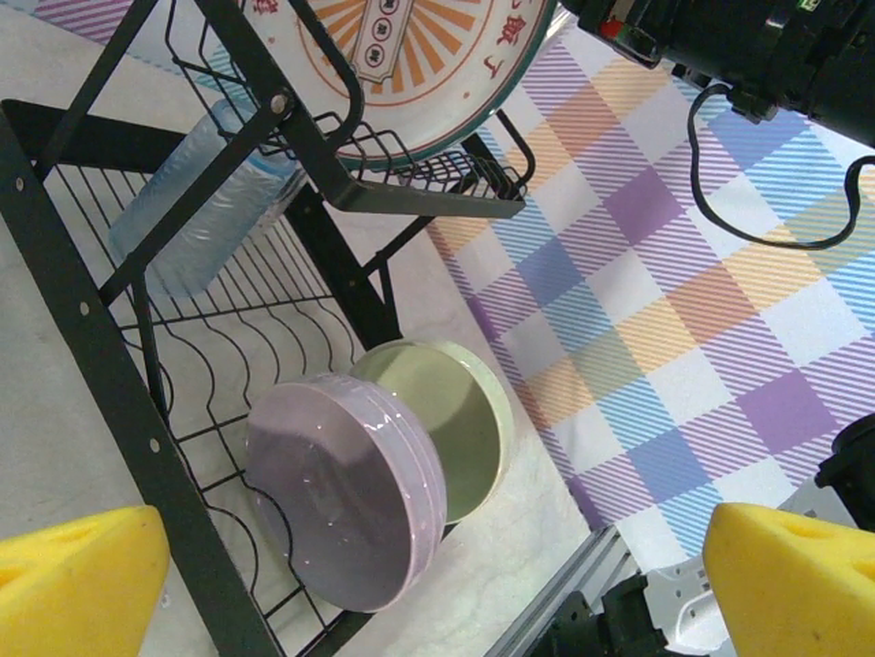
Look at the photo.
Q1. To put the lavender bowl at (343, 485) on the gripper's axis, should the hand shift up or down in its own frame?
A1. down

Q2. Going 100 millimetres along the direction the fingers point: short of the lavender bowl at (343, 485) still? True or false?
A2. true

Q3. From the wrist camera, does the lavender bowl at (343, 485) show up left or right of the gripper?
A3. left

